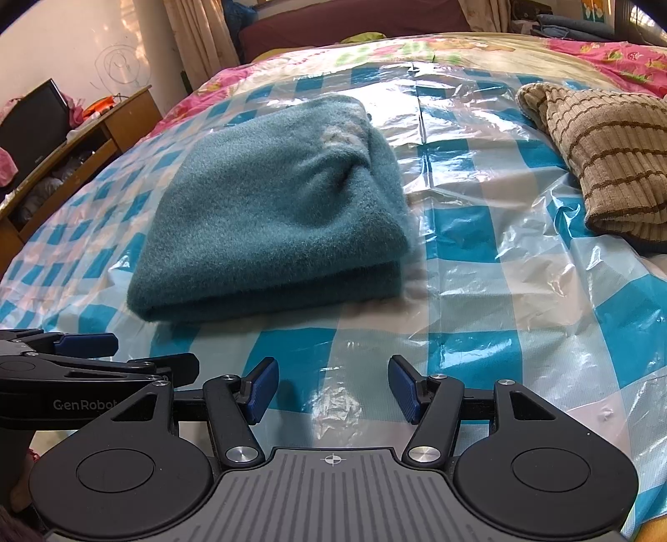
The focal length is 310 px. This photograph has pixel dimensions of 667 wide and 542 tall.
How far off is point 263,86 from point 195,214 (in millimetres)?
509

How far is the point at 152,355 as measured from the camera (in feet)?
0.697

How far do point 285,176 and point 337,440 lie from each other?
0.184m

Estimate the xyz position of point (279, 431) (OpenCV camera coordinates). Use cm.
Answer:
(-2.8, 7.7, 15.2)

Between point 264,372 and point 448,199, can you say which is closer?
point 264,372

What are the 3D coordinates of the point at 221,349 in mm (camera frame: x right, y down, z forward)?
(-76, 43, 199)

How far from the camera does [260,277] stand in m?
0.178

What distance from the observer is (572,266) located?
6.29 inches

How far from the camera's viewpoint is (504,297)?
17.1cm

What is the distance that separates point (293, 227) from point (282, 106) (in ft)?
1.337

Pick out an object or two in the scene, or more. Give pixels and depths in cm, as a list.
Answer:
- teal garment [275, 213]: 20.7 cm
- wooden desk [96, 134]: 101.4 cm

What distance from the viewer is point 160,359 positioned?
0.137 m

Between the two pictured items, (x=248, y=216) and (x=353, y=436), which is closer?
(x=353, y=436)

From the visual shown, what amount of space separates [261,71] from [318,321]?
1002 mm

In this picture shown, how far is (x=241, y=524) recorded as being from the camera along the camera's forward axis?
37mm

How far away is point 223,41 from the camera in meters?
1.657

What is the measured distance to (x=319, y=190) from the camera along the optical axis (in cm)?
19.6

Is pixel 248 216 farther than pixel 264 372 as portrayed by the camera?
Yes
